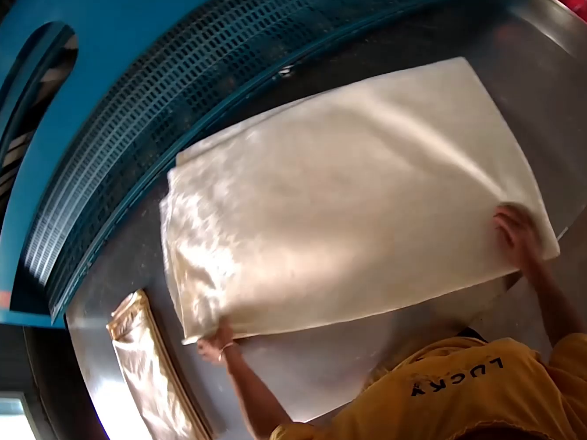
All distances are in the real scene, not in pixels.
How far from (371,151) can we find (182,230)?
52.5 cm

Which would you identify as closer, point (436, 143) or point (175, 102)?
point (436, 143)

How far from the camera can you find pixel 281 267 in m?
0.556

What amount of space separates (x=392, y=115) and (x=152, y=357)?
0.911 m

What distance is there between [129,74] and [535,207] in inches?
45.16

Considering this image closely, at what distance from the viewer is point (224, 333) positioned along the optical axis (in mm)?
528

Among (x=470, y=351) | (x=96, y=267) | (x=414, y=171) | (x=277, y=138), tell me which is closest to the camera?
(x=470, y=351)

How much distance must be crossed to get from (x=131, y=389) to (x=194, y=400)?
0.849ft

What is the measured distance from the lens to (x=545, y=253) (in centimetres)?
34.4

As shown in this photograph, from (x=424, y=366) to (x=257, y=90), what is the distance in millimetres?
828

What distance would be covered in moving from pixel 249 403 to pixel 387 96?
721mm

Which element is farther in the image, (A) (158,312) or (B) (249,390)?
(A) (158,312)

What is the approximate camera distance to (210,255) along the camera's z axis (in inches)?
24.86

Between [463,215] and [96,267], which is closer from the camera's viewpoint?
[463,215]

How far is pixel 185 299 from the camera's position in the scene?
66.1 cm

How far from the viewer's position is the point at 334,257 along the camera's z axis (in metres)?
0.522

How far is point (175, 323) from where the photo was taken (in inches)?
26.31

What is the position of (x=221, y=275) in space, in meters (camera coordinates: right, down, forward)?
(-0.170, 0.128, 0.609)

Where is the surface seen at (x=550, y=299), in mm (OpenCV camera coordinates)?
(431, 135, 286)

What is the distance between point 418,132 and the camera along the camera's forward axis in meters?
0.535

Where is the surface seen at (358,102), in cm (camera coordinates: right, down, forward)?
(15.1, -28.9, 60.3)

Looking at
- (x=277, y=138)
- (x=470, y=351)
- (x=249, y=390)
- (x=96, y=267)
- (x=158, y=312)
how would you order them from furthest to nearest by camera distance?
(x=96, y=267)
(x=158, y=312)
(x=277, y=138)
(x=249, y=390)
(x=470, y=351)

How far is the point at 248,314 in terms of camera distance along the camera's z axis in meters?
0.567
